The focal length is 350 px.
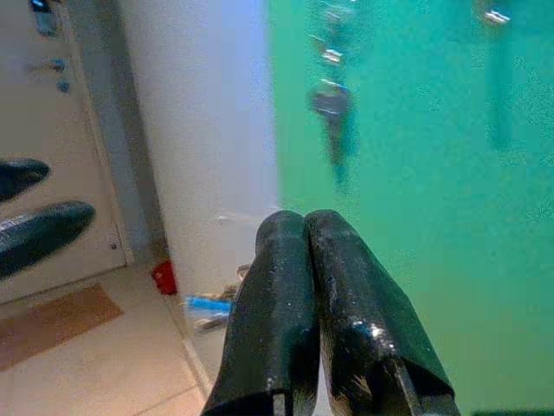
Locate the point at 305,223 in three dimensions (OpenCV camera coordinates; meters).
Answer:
(0.007, 0.005, 0.091)

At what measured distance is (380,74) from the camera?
7.28 inches

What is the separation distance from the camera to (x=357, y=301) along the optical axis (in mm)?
61

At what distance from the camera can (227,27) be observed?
0.348 m

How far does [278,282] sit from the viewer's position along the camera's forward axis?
0.064 m

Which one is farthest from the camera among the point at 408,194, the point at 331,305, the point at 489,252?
the point at 408,194

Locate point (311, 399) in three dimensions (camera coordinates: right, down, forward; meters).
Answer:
(0.006, 0.036, 0.065)

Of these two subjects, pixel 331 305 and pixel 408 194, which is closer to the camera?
pixel 331 305

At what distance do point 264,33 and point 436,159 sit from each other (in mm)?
183

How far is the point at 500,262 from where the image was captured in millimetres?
152

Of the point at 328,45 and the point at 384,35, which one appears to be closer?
the point at 384,35

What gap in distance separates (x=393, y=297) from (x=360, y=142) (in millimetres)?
159

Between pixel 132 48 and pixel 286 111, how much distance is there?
0.759 metres

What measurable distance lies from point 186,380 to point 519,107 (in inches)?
44.16

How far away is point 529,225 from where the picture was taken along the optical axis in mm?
139

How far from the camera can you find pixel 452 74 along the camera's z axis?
5.92 inches

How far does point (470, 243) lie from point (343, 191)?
9.1 cm

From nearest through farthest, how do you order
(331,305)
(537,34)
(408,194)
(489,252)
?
(331,305) < (537,34) < (489,252) < (408,194)

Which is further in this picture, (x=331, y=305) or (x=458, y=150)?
(x=458, y=150)

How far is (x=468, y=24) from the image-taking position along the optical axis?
0.139m

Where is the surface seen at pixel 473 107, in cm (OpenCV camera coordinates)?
(8.2, -4.0, 14.6)

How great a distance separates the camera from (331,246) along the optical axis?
0.242ft

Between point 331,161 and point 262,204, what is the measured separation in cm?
14.4
